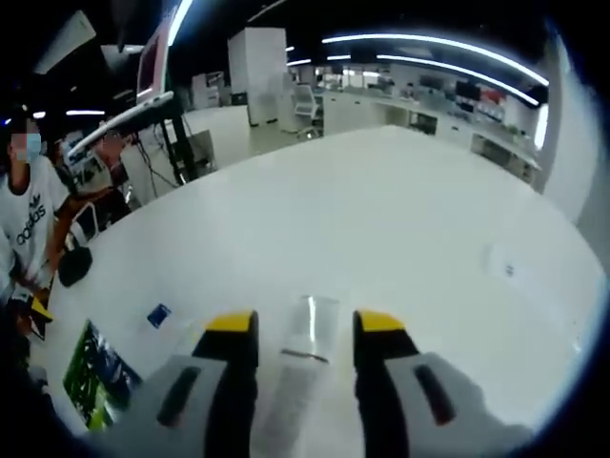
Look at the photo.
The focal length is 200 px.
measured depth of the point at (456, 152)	458 millimetres
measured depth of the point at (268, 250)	193 millimetres
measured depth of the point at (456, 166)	363 millimetres
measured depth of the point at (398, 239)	195 millimetres
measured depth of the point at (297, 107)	2782 millimetres
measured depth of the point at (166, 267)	175 millimetres
